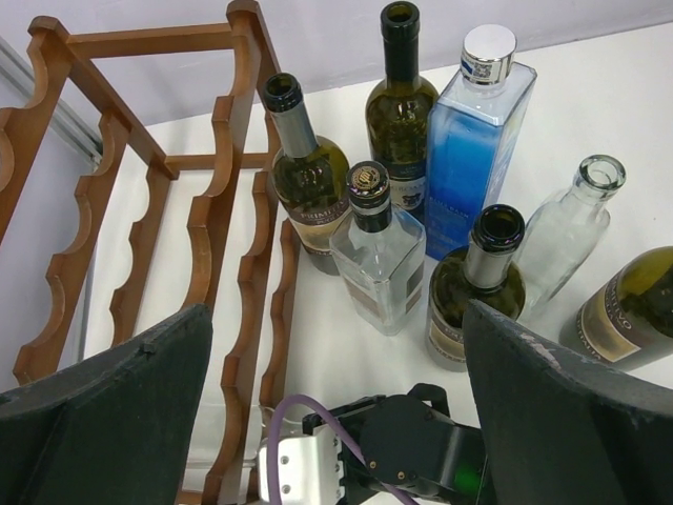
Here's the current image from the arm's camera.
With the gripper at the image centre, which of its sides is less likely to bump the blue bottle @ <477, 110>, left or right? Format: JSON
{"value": "left"}

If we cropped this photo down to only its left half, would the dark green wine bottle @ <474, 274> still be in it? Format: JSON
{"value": "no"}

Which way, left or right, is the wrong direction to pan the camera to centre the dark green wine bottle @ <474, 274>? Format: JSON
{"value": "left"}

